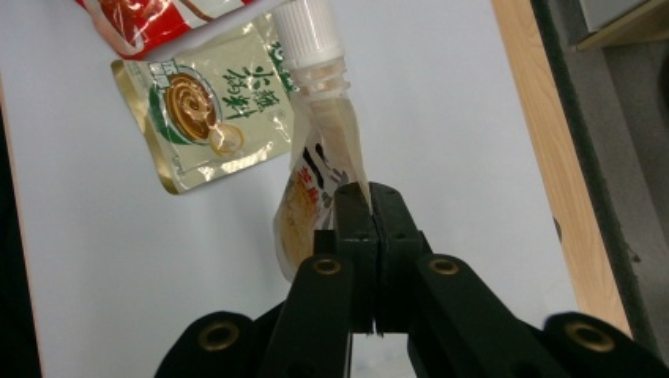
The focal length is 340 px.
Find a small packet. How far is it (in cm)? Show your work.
Position in the image: (207, 101)
Edge pixels: (193, 49), (232, 172)
Size in the image = sqrt((232 - 193)^2 + (172 - 49)^2) = 129 px
Actual size: about 11.3 cm
Depth = focal length * actual size / size in the image = 340 * 11.3 / 129 = 29.8 cm
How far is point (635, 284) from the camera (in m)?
1.20
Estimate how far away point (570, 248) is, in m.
0.41
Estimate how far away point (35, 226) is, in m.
0.26
